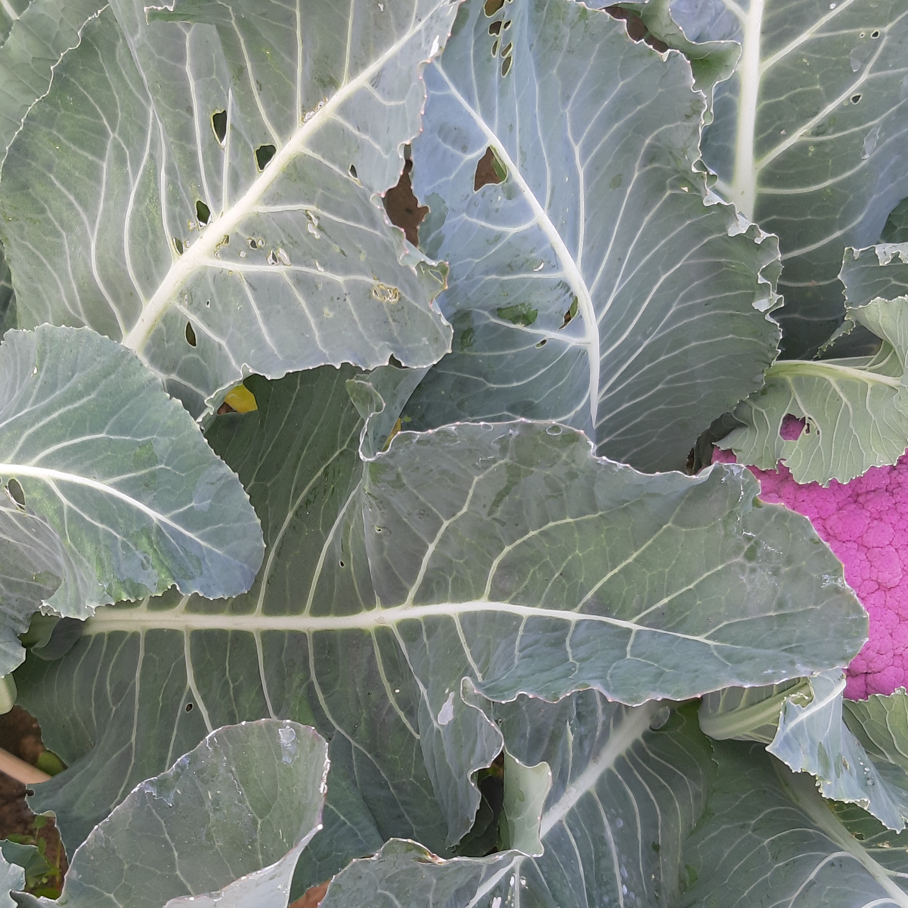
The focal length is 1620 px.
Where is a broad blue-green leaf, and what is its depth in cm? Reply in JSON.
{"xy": [436, 613], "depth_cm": 59.1}
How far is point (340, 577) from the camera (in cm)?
62.6
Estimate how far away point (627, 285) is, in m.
0.614
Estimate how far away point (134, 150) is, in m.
0.594
